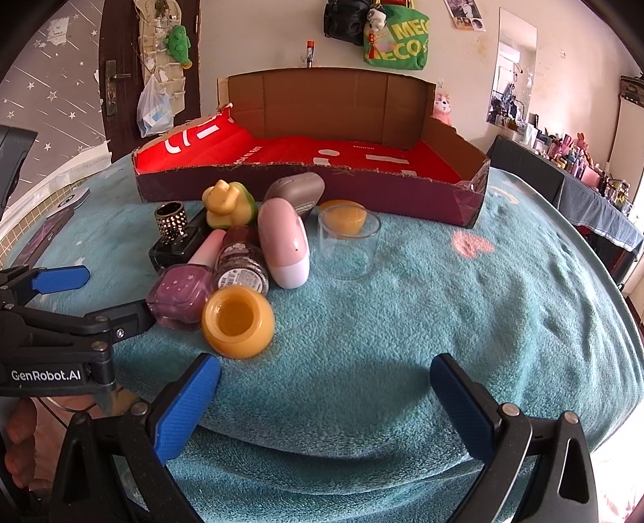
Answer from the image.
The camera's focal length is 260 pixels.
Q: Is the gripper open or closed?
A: It's open
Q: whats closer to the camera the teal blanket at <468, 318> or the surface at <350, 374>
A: The surface at <350, 374>
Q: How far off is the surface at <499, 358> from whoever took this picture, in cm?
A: 10.7 centimeters
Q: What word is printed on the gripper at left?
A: GenRobot
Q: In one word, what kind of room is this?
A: Bedroom
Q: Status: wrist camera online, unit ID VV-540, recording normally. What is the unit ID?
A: VV-540
